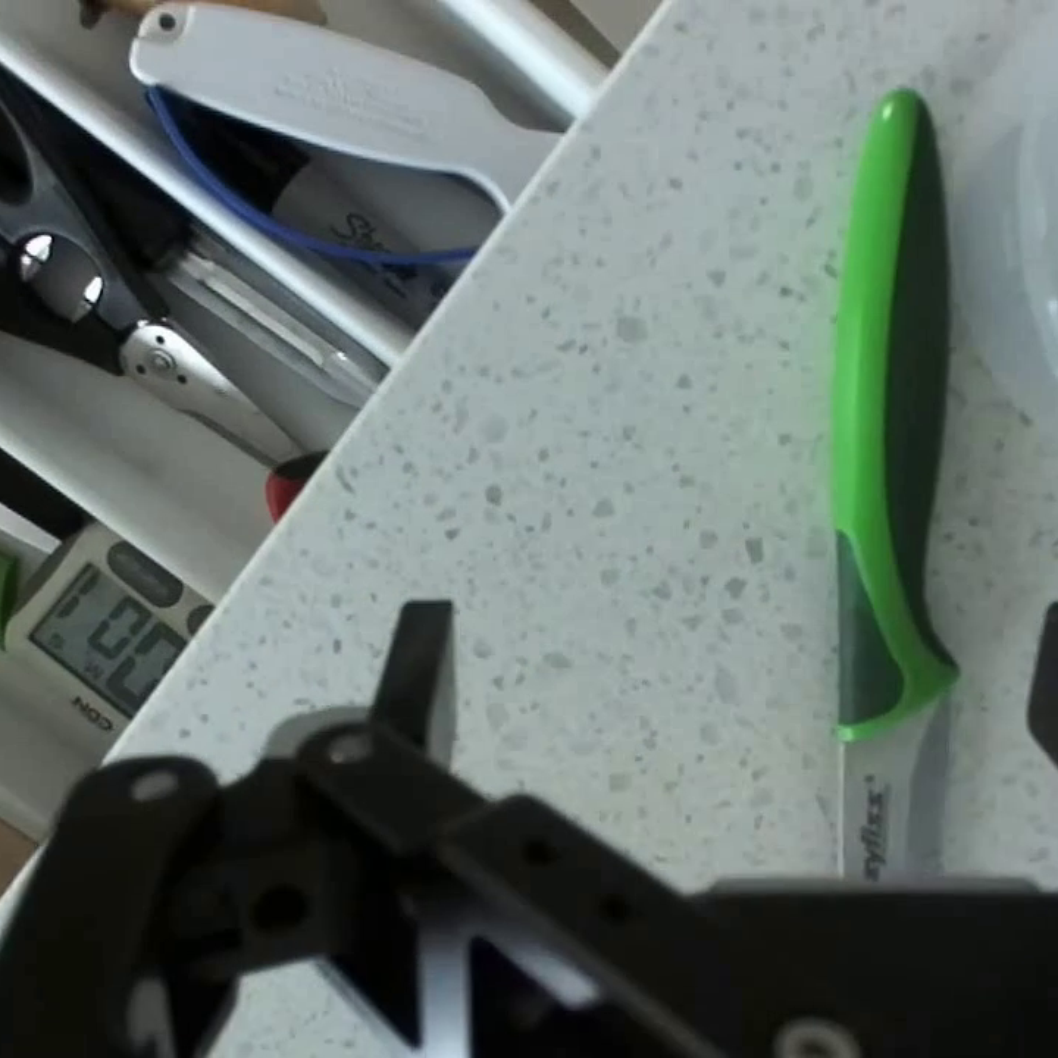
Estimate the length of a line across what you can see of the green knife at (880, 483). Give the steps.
Physical size ≈ 2.0 cm
Edge pixels: (830, 484), (936, 482)
Size in the image = √((936 − 830)² + (484 − 482)²) = 106 px
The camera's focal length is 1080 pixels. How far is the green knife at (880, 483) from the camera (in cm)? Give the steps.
Distance = focal length × physical size ÷ size in the image = 1080 × 2.0 ÷ 106 = 20.4 cm
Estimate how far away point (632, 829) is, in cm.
22.1
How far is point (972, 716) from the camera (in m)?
0.219
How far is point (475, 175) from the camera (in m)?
0.326
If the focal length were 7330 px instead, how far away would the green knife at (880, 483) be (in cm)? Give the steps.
Distance = focal length × physical size ÷ size in the image = 7330 × 2.0 ÷ 106 = 138.3 cm
